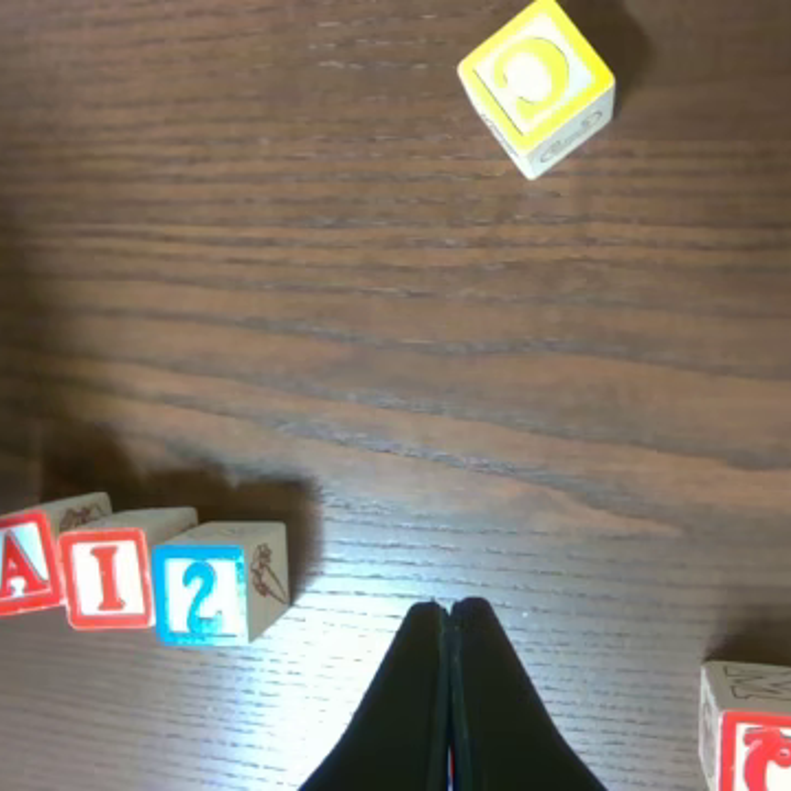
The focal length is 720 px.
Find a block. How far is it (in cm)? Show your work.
Pixel: (537, 78)
Edge pixels: (489, 126), (590, 48)
Apparent size = √((590 - 489)² + (126 - 48)²) = 128 px
True size ≈ 3.1 cm
Depth = focal length · true size / apparent size = 720 · 3.1 / 128 = 17.4 cm
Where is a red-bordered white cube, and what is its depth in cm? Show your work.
Pixel: (14, 537)
Edge pixels: (35, 505), (58, 604)
Apparent size = √((58 - 35)² + (604 - 505)²) = 102 px
True size ≈ 3.1 cm
Depth = focal length · true size / apparent size = 720 · 3.1 / 102 = 21.9 cm
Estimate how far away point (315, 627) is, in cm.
23.2
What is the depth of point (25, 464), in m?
0.25
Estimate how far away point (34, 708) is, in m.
0.26
